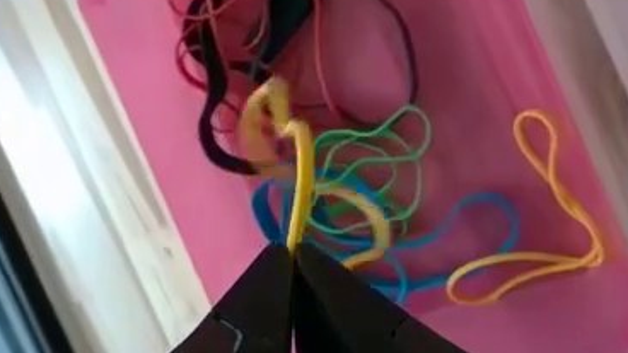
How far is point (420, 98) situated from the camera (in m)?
0.296

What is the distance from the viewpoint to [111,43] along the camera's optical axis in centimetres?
34.5

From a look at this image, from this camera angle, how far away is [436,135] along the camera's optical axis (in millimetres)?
296

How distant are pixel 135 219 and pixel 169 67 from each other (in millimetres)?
113

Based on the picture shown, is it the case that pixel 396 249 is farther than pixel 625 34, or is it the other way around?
pixel 396 249

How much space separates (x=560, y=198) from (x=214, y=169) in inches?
7.58

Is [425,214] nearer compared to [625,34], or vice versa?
[625,34]

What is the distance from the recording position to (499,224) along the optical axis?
0.968ft

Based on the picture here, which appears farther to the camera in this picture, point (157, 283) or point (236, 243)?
point (157, 283)

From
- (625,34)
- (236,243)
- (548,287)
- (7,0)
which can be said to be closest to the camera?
(625,34)

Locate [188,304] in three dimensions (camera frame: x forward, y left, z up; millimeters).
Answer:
(378, 88, -89)

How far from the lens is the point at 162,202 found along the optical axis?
36.8 cm

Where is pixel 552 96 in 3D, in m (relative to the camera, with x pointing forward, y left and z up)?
(0.275, -0.112, 0.038)

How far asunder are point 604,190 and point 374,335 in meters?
0.244

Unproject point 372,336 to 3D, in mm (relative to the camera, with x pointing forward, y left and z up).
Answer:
(70, -7, -20)

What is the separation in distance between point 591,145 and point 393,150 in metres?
0.092

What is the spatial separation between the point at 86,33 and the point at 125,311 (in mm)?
203

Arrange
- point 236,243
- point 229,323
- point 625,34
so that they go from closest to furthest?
point 229,323, point 625,34, point 236,243

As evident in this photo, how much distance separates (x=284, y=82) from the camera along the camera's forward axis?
0.309 metres

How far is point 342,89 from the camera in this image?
30.8 centimetres

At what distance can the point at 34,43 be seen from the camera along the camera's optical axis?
378 mm

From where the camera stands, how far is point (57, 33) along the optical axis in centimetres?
36.9

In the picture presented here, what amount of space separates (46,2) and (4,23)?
0.046 m
